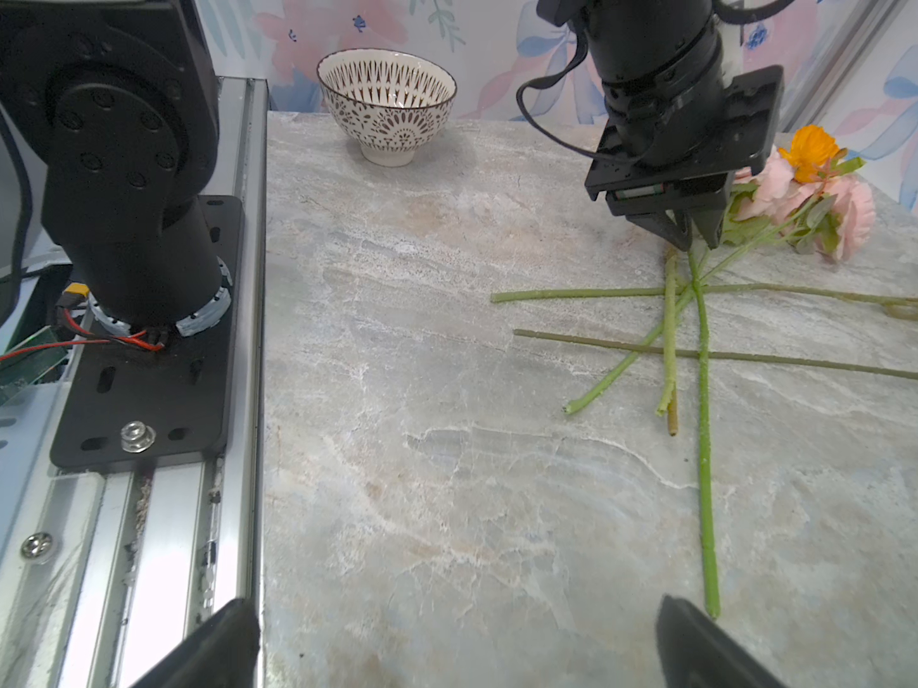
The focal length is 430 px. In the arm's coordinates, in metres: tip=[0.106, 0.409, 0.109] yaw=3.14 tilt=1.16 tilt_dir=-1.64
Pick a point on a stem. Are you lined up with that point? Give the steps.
Stem: pixel (526, 333)
Spot straight below the gripper: (415, 680)
Error right in the image ≈ 0.065 m
Error up in the image ≈ 0.183 m
Image right, in the arm's axes = (cos(yaw), sin(yaw)) = (cos(3.14), sin(3.14)) = (-1.000, 0.002)
Image up, in the arm's axes = (-sin(yaw), cos(yaw)) = (-0.002, -1.000)
Move = error right × image right + error up × image up = 0.065 × (-1.000, 0.002) + 0.183 × (-0.002, -1.000) = (-0.065, -0.183) m
Target = tip + move = (0.106, 0.409) + (-0.065, -0.183) = (0.041, 0.226) m
Length of the move = √((-0.065)² + (-0.183)²) = 0.194 m
Lined up (within 0.02 m)? 0.194 ≥ 0.02, so no
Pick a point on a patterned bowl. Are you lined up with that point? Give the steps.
Patterned bowl: pixel (386, 90)
Spot straight below the gripper: (415, 680)
Error right in the image ≈ -0.052 m
Error up in the image ≈ 0.427 m
Image right, in the arm's axes = (cos(yaw), sin(yaw)) = (cos(3.14), sin(3.14)) = (-1.000, 0.002)
Image up, in the arm's axes = (-sin(yaw), cos(yaw)) = (-0.002, -1.000)
Move = error right × image right + error up × image up = -0.052 × (-1.000, 0.002) + 0.427 × (-0.002, -1.000) = (0.051, -0.427) m
Target = tip + move = (0.106, 0.409) + (0.051, -0.427) = (0.157, -0.018) m
Length of the move = √(0.051² + (-0.427)²) = 0.430 m
Lined up (within 0.02 m)? 0.430 ≥ 0.02, so no
